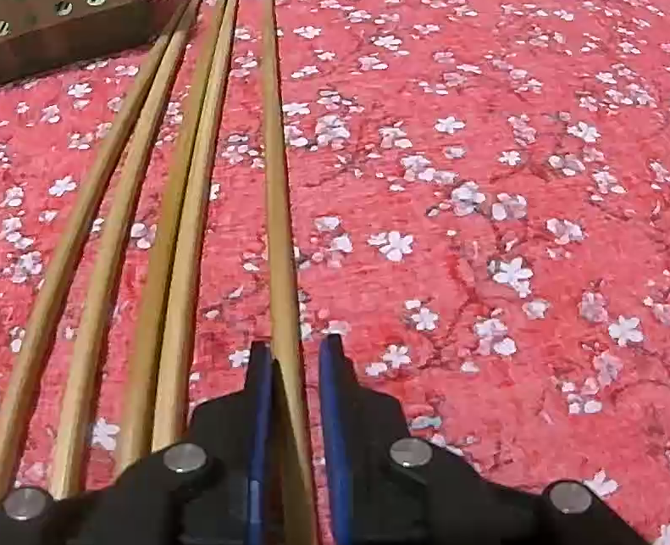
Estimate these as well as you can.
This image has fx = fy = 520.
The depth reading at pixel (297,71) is 211 mm.
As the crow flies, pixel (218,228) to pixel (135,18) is 146 mm.
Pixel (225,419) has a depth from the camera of 90 mm.
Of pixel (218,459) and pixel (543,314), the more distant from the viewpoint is pixel (543,314).
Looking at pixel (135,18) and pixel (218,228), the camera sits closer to pixel (218,228).
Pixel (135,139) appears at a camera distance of 179 mm.
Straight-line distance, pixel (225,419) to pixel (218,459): 12 mm.
